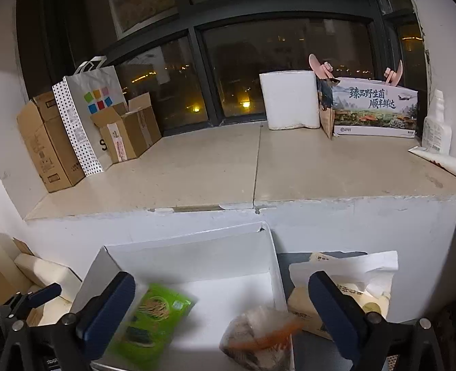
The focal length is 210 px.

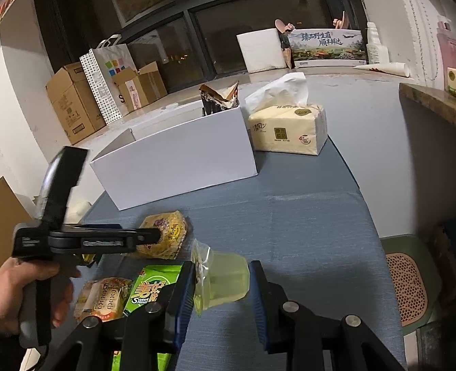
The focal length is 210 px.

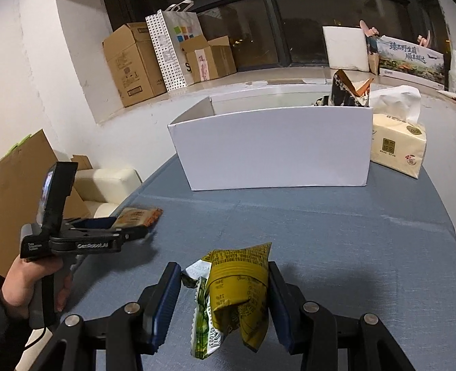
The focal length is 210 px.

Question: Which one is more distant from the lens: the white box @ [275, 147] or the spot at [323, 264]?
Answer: The white box @ [275, 147], by depth.

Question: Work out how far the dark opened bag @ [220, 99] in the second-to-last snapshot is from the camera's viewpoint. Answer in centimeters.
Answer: I'd estimate 28.9 cm.

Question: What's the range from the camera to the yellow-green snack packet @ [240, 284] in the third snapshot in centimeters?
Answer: 8.8 cm, roughly.

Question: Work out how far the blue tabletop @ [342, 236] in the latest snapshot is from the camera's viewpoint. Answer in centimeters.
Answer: 20.6 cm from the camera.

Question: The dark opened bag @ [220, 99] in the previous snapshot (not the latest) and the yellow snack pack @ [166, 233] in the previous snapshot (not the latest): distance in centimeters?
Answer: About 20.3 cm, straight-line.

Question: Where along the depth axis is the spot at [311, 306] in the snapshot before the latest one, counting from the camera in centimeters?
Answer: The depth is 15.2 cm.

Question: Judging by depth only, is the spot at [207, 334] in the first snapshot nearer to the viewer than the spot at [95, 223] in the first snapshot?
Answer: yes

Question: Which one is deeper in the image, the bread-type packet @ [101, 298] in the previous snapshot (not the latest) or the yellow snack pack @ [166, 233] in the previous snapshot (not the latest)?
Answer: The yellow snack pack is further away.

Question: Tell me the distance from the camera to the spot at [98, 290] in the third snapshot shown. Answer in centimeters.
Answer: 20.8 cm, roughly.

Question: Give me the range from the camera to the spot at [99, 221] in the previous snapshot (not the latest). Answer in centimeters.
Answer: Close to 37.4 cm.

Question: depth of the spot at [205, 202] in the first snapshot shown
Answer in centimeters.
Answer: 35.0 cm, roughly.

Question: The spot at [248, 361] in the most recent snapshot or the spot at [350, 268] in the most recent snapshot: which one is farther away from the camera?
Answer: Probably the spot at [350, 268] in the most recent snapshot.

